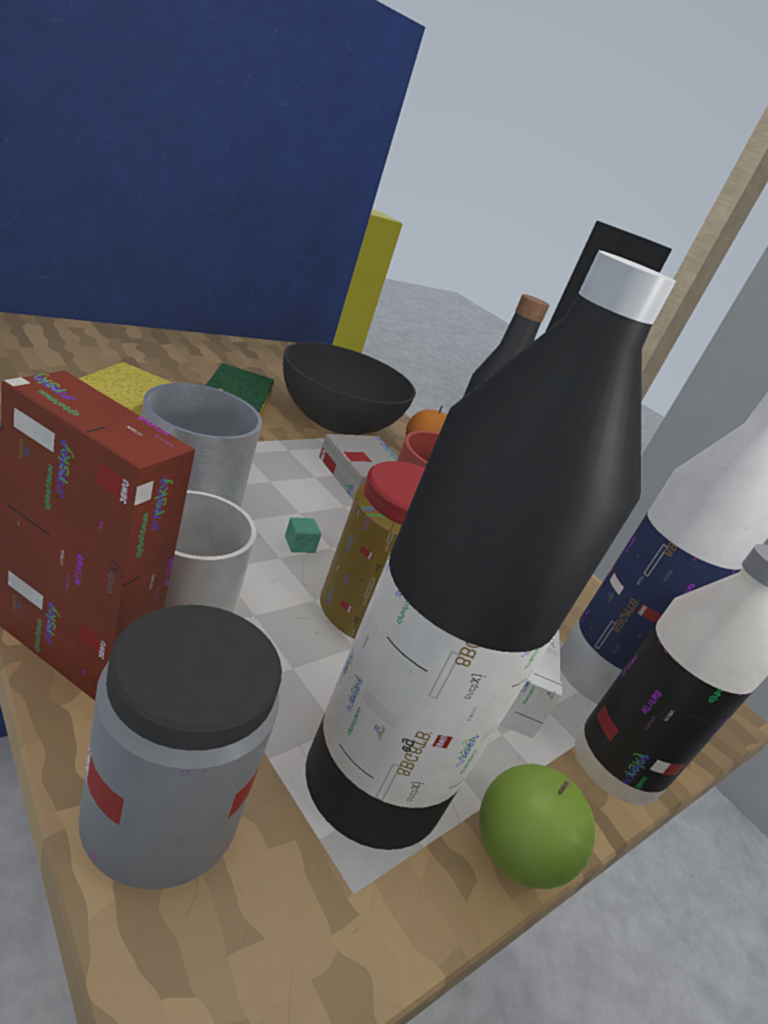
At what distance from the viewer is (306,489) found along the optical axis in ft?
2.121

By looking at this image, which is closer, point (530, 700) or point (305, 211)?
point (530, 700)

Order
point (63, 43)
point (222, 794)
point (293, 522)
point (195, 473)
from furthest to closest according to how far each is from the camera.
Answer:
point (63, 43), point (293, 522), point (195, 473), point (222, 794)

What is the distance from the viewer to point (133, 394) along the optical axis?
62.2 centimetres

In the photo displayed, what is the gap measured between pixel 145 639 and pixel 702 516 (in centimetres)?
35.9

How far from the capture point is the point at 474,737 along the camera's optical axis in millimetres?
310

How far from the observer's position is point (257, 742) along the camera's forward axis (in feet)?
0.879

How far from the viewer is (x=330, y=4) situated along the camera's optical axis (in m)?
0.763

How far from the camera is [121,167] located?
2.433 ft

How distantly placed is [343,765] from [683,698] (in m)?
0.213

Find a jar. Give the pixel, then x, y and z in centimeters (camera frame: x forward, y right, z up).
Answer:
(176, 743), at (24.4, -8.0, -8.9)

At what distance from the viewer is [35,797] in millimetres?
316

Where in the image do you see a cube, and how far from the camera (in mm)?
(303, 535), 542 mm

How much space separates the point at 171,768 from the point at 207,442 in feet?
0.906

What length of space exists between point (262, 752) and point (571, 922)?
123.0 centimetres

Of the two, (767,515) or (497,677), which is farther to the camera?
(767,515)

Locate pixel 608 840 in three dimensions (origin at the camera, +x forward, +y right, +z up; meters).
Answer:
(0.405, 0.143, -0.209)

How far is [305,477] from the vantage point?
0.666 metres

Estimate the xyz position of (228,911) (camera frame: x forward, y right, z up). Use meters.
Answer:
(0.301, -0.073, -0.188)
